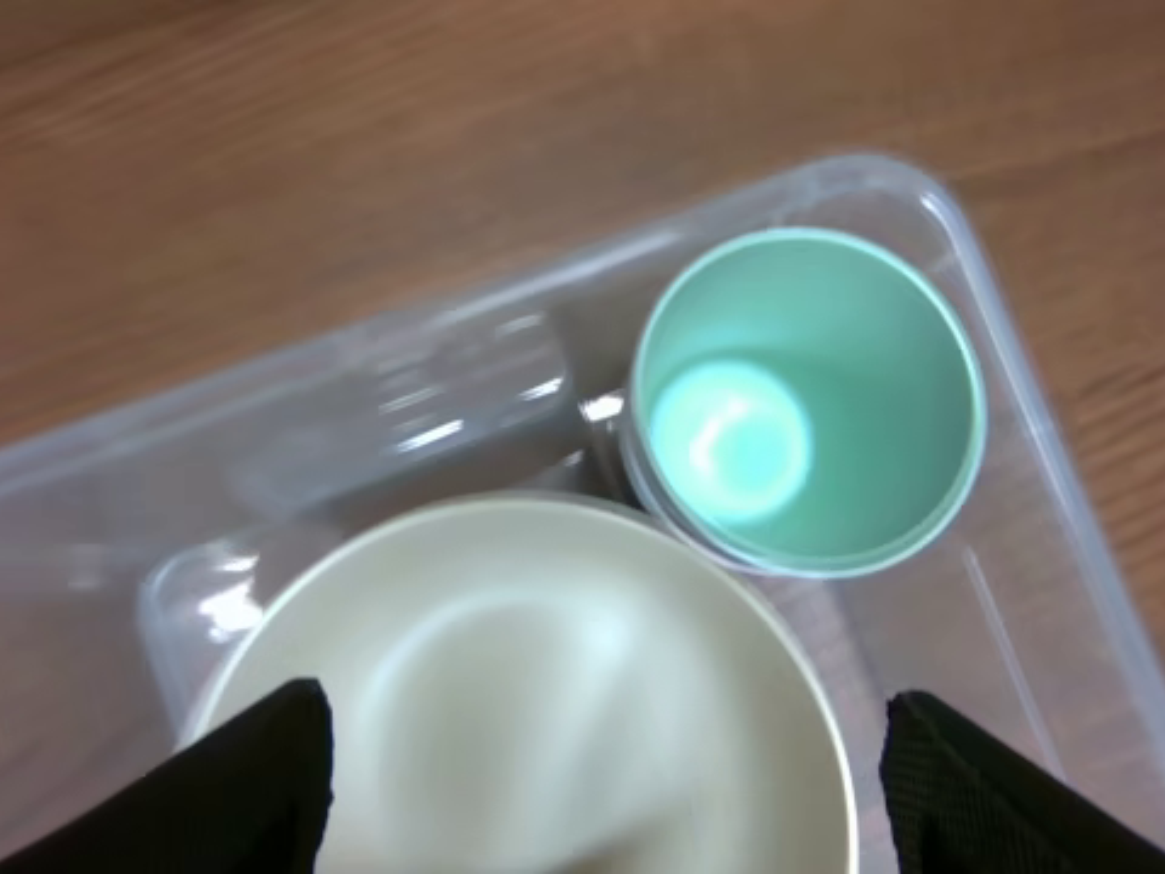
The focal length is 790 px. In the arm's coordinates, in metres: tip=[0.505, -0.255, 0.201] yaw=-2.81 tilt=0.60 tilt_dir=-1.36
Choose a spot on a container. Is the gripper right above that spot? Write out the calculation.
Container: pixel (59, 571)
Spot straight below the gripper: (572, 614)
Error right in the image ≈ -0.179 m
Error up in the image ≈ 0.010 m
Image right, in the arm's axes = (cos(yaw), sin(yaw)) = (cos(-2.81), sin(-2.81)) = (-0.946, -0.326)
Image up, in the arm's axes = (-sin(yaw), cos(yaw)) = (0.326, -0.946)
Move = error right · image right + error up · image up = -0.179 · (-0.946, -0.326) + 0.010 · (0.326, -0.946) = (0.173, 0.049) m
New position = tip + move = (0.505, -0.255) + (0.173, 0.049) = (0.678, -0.206) m
Length of the move = √(0.173² + 0.049²) = 0.180 m
Lined up (within 0.02 m)? 0.180 ≥ 0.02, so no
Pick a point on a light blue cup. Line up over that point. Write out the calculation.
Light blue cup: pixel (765, 387)
Spot straight below the gripper: (572, 614)
Error right in the image ≈ 0.058 m
Error up in the image ≈ 0.069 m
Image right, in the arm's axes = (cos(yaw), sin(yaw)) = (cos(-2.81), sin(-2.81)) = (-0.946, -0.326)
Image up, in the arm's axes = (-sin(yaw), cos(yaw)) = (0.326, -0.946)
Move = error right · image right + error up · image up = 0.058 · (-0.946, -0.326) + 0.069 · (0.326, -0.946) = (-0.032, -0.084) m
New position = tip + move = (0.505, -0.255) + (-0.032, -0.084) = (0.473, -0.339) m
Length of the move = √((-0.032)² + (-0.084)²) = 0.090 m
Already lined up (within 0.02 m)? 0.090 ≥ 0.02, so no
